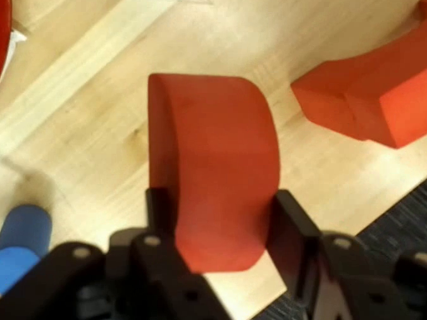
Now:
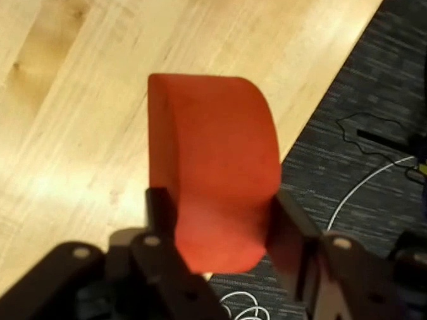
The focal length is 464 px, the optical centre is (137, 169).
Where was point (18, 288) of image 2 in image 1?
on the gripper
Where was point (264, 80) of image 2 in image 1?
[314, 206]
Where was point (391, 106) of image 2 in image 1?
hidden
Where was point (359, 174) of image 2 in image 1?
hidden
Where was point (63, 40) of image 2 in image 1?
hidden
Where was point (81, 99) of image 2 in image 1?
hidden
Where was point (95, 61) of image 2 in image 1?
hidden
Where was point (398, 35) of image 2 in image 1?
out of view
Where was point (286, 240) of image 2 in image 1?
on the gripper
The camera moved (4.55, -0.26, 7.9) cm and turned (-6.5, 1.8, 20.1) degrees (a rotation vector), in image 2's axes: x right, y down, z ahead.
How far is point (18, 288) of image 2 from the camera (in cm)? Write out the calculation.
Match in image 1: it moves with the camera, so can't triangulate
Estimated depth ≈ 10.3 cm
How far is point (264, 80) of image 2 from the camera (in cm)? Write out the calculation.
Match in image 1: (314, 206)
Lens distortion: small
Corrected for the turn = (314, 206) rotated by (6.5, -1.8, -20.1) degrees = (291, 94)
Shift in x = 291 - 264 = 27 px
Pixels from centre = 291 - 137 = 154 px
Depth = (focal length · move right - pixels from centre · move ahead) / shift = (464 · 4.55 - 154 · 7.9) / 27 = (2111.2 - 1216.6) / 27 = 894.6 / 27 = 33.1 cm
